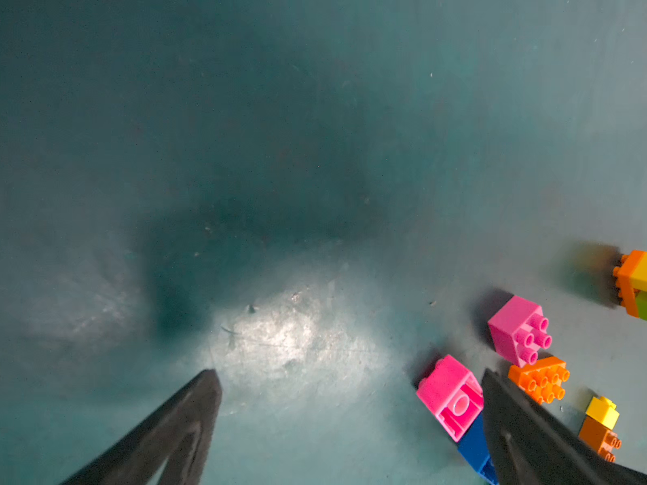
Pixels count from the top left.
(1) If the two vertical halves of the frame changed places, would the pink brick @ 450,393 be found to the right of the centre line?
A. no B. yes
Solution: A. no
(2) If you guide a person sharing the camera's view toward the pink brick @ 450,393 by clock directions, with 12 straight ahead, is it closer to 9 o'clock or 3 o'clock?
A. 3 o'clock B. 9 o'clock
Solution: A. 3 o'clock
